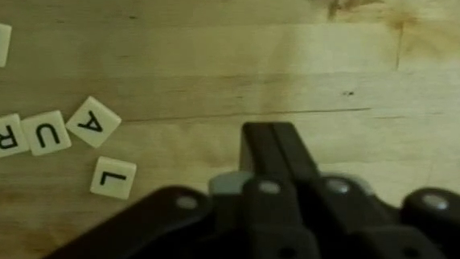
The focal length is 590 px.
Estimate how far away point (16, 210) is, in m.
0.29
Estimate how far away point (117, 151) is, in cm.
28.0
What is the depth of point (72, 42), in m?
0.26
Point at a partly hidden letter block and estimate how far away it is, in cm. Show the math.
Position in the image: (95, 121)
Edges: (80, 138), (107, 107)
Apparent size = √((107 - 80)² + (138 - 107)²) = 41 px
Actual size ≈ 1.9 cm
Depth = focal length · actual size / apparent size = 590 · 1.9 / 41 = 27.3 cm
